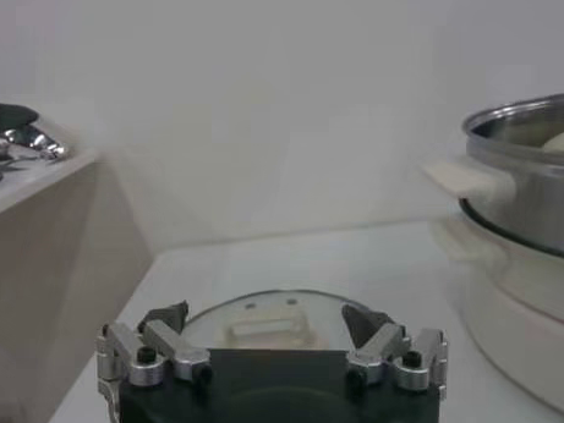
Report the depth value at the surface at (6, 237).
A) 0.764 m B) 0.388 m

A

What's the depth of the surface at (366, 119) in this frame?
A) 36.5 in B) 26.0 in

B

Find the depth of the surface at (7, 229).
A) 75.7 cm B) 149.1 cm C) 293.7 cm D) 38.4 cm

A

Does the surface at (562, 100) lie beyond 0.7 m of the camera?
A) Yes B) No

B

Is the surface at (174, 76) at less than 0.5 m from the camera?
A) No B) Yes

A

